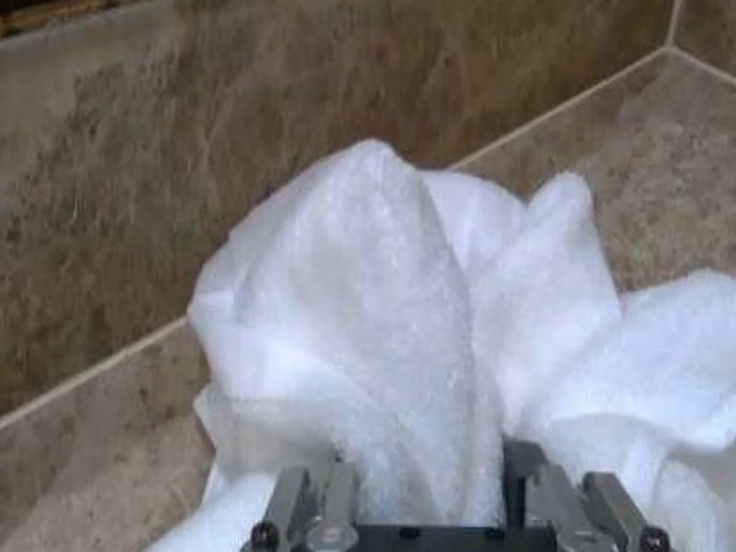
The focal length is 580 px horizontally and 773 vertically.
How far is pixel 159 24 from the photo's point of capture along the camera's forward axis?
226 millimetres

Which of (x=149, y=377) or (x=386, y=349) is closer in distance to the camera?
(x=386, y=349)

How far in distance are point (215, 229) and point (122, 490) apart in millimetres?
92

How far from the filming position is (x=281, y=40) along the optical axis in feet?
0.843

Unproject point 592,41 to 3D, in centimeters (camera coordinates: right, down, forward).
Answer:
(16.0, -12.5, 39.8)

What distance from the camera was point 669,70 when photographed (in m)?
0.439

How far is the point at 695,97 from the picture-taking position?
415mm

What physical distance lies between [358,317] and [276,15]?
0.119 meters

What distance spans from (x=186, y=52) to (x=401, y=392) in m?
0.136

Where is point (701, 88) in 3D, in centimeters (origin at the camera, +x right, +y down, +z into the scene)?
(25.6, -10.8, 42.4)

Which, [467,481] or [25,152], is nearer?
[467,481]

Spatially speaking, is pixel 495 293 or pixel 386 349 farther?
pixel 495 293

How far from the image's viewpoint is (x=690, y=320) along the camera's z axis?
0.635 feet

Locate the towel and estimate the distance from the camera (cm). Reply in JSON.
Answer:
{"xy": [365, 299], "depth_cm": 18.7}

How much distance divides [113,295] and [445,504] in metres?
0.165

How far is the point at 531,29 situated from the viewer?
0.353m

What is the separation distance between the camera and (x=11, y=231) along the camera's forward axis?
224 millimetres

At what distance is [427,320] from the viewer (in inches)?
7.37
